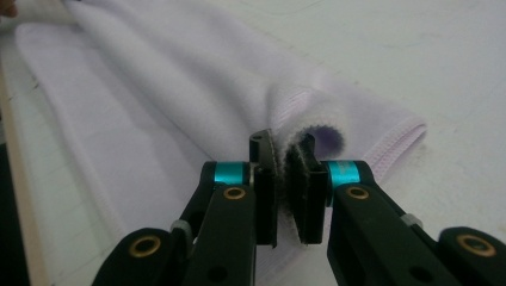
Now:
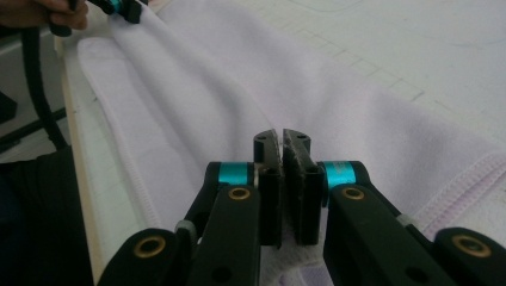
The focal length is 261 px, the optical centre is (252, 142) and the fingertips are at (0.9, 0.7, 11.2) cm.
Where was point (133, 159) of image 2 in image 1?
[79, 140]
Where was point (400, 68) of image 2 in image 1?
[339, 63]
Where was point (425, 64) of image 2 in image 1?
[359, 60]
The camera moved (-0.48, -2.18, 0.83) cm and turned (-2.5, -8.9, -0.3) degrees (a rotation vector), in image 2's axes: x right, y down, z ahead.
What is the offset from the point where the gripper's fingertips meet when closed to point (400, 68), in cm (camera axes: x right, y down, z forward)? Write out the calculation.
Match in image 1: (339, 63)
Lens distortion: small
Corrected for the turn = (339, 63) rotated by (2.5, 8.9, 0.3) degrees = (389, 45)
Shift in y = 45 - 68 = -23 px
Pixels from centre = 45 - 142 = -97 px
Depth = (focal length * move down - pixels from centre * move ahead) / shift = (261 * (-2.18) - (-97) * 0.83) / (-23) = (-568.98 - (-80.51)) / (-23) = -488.47 / (-23) = 21.2 cm
Right of the camera = (x - centre x) * depth / focal length = (400 - 252) * 21.2 / 261 = 12.0 cm
Down from the camera = (y - centre y) * depth / focal length = (68 - 142) * 21.2 / 261 = -6.0 cm
From the fingertips = (right, down, depth) - fingertips = (12.0, -6.0, 21.2) - (0.9, 0.7, 11.2) = (11.1, -6.7, 10.0) cm
Would the fingertips close on that exact spot? no
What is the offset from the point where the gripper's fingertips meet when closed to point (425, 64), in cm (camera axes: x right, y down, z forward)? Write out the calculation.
Match in image 1: (359, 60)
Lens distortion: small
Corrected for the turn = (359, 60) rotated by (2.5, 8.9, 0.3) degrees = (413, 41)
Shift in y = 41 - 64 = -23 px
Pixels from centre = 41 - 142 = -101 px
Depth = (focal length * move down - pixels from centre * move ahead) / shift = (261 * (-2.18) - (-101) * 0.83) / (-23) = (-568.98 - (-83.83)) / (-23) = -485.15 / (-23) = 21.1 cm
Right of the camera ≈ 14.2 cm
Down from the camera ≈ -6.4 cm
From the fingertips = (right, down, depth) - fingertips = (14.2, -6.4, 21.1) - (0.9, 0.7, 11.2) = (13.3, -7.1, 9.9) cm
Would the fingertips close on that exact spot? no
